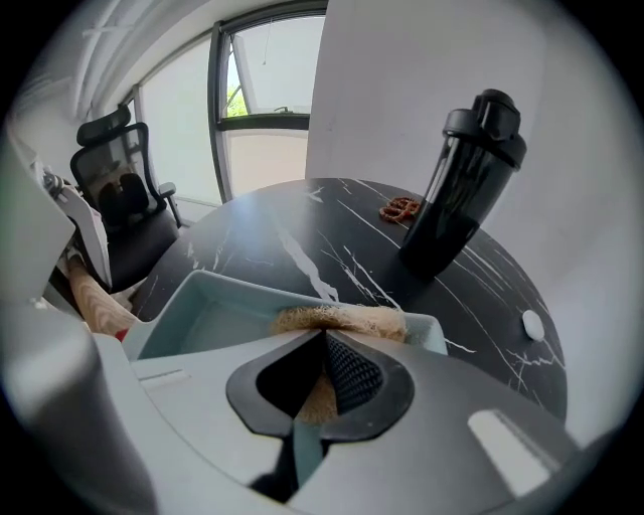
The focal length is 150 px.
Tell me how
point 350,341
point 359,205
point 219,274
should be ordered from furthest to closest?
point 359,205 → point 219,274 → point 350,341

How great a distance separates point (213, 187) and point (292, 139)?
969 mm

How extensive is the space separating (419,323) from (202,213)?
1880mm

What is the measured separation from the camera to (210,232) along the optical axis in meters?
0.196

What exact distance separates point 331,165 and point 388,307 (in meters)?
0.709

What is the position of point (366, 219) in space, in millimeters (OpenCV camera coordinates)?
(79, -65, 271)

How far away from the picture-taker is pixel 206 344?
9.2cm

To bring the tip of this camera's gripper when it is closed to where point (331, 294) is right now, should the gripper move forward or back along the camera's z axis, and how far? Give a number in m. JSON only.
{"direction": "forward", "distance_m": 0.042}

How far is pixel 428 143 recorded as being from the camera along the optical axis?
48.9 cm

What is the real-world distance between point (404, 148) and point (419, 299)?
2.221 feet

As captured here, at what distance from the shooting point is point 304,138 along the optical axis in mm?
856

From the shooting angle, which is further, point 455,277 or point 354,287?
point 455,277

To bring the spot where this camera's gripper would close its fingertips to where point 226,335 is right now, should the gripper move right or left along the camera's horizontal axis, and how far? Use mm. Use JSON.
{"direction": "left", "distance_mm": 70}

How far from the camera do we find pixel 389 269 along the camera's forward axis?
184 mm

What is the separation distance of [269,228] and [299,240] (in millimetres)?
53

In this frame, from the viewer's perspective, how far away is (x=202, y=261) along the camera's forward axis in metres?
0.157

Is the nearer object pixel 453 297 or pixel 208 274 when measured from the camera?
pixel 208 274

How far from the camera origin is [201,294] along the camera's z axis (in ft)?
0.360

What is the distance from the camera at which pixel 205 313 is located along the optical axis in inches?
4.30

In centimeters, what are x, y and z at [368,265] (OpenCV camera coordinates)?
(5.6, 1.3, 18.5)

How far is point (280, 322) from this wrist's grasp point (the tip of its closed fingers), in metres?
0.032

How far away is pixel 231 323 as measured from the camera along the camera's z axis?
0.357 feet

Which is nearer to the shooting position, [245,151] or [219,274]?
[219,274]

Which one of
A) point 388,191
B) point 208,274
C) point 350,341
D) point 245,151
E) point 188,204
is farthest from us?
point 188,204

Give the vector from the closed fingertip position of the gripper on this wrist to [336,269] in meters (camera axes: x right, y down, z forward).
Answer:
(0.022, -0.037, 0.068)

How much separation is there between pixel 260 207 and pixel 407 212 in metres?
0.296

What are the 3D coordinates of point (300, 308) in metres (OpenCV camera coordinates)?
(-0.019, 0.044, 0.120)
